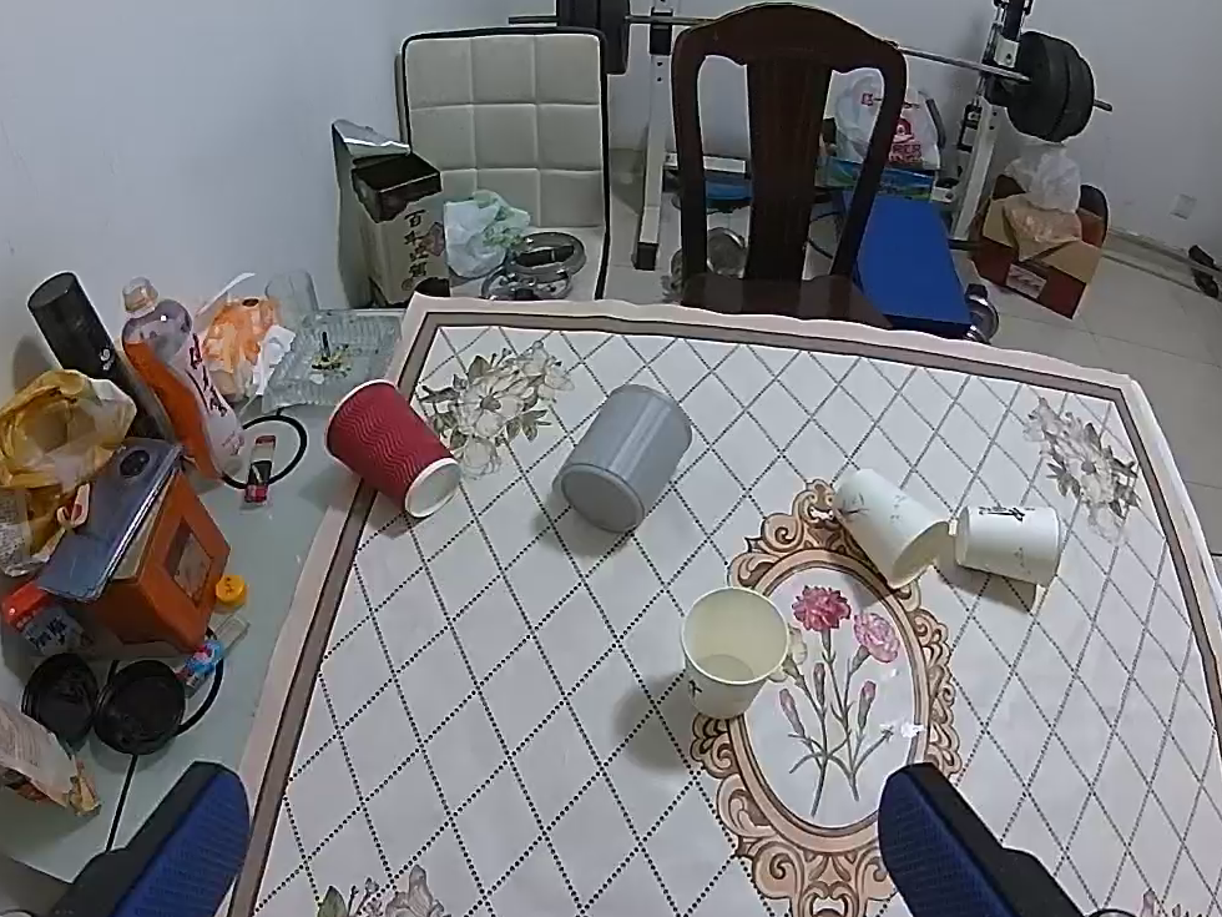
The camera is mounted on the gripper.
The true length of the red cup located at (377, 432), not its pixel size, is 5 inches.
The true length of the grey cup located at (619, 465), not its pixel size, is 5 inches.
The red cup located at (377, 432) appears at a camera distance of 25 inches.
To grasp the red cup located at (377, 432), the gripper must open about 3 inches.
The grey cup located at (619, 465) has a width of 3 inches.
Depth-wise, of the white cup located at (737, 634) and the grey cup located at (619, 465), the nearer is the white cup.
